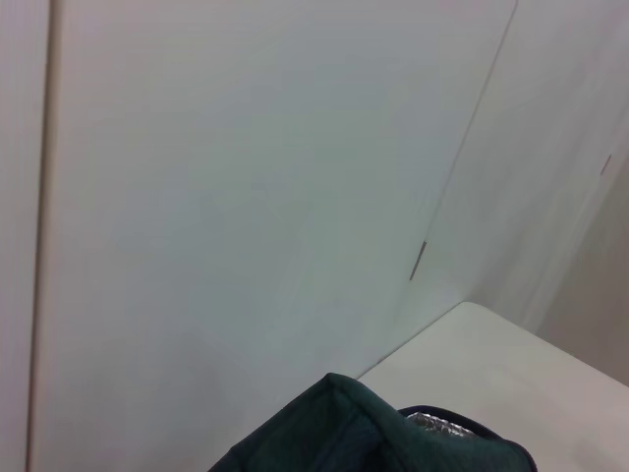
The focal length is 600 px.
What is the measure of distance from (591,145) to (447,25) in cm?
68.0

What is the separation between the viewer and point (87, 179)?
22.4 centimetres

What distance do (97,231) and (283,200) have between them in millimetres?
118

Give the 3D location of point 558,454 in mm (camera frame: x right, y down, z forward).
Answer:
(243, 210, 587)

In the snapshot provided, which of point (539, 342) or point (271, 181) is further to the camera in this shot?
point (539, 342)

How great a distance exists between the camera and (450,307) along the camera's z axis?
2.513ft

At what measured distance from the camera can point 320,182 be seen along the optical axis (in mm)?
355

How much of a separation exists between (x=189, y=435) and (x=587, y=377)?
53.4cm

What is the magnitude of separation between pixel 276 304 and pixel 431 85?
18.1cm

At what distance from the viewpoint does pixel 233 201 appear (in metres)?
0.298

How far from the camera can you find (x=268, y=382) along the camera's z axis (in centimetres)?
43.7

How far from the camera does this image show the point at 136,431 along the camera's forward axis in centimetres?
33.0

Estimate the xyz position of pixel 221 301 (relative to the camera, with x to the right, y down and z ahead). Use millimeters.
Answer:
(-48, 35, 334)

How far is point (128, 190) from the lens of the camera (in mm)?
241

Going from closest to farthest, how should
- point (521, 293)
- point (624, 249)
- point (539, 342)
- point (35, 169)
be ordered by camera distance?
1. point (35, 169)
2. point (539, 342)
3. point (521, 293)
4. point (624, 249)

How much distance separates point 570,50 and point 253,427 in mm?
482

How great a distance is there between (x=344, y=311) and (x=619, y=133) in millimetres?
880

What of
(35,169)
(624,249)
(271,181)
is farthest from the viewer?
(624,249)

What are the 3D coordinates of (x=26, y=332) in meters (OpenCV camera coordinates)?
(-0.110, 0.037, 0.236)

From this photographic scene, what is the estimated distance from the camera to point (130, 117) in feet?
0.739

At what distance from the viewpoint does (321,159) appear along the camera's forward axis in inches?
13.51

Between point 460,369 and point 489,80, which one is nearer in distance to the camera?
point 489,80

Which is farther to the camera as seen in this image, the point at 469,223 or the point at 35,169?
the point at 469,223
